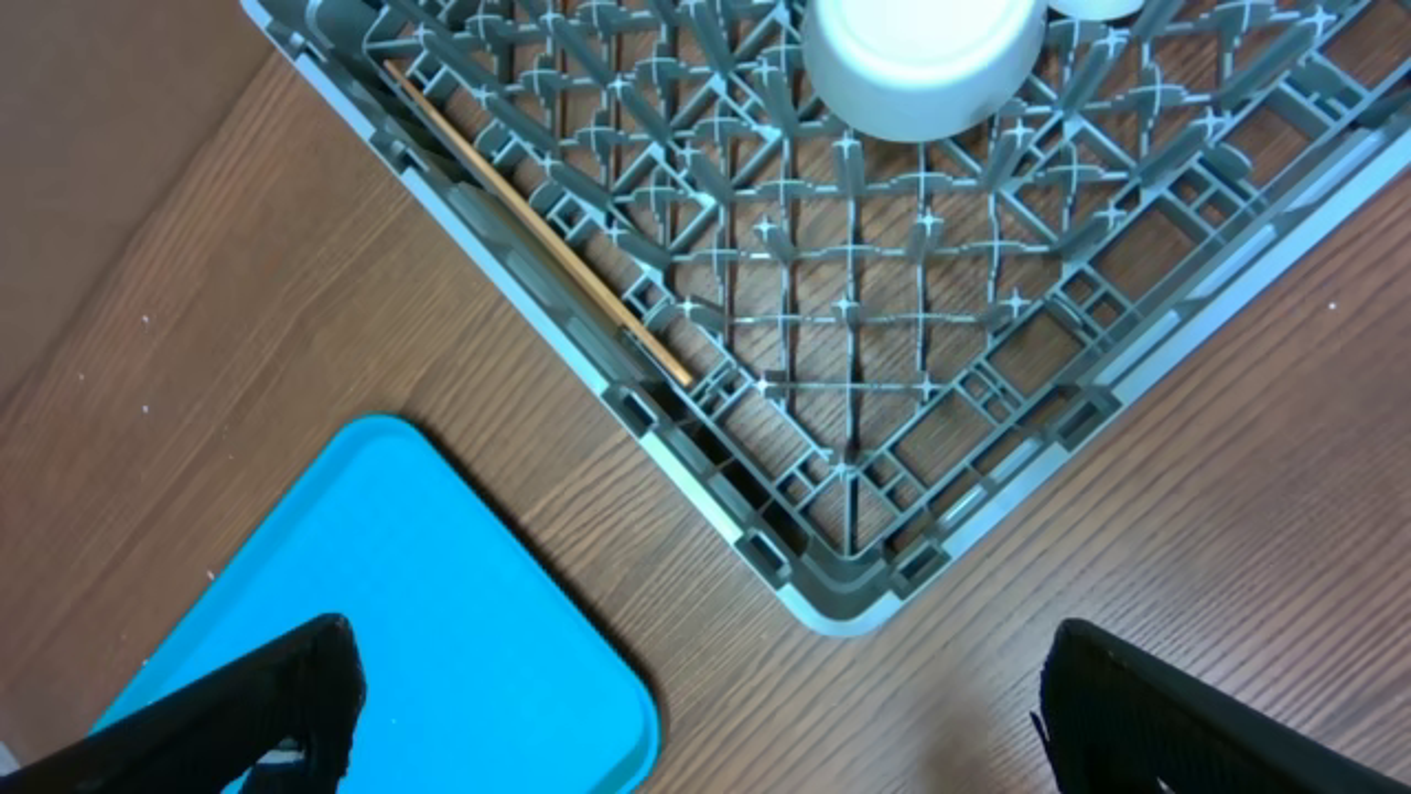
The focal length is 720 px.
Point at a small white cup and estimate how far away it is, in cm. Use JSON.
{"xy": [918, 65], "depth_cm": 31.5}
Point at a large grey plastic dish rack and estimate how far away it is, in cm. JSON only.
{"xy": [1178, 177], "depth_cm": 35.7}
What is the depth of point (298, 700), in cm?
8.1
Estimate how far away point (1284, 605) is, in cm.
36.5
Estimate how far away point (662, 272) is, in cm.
42.5
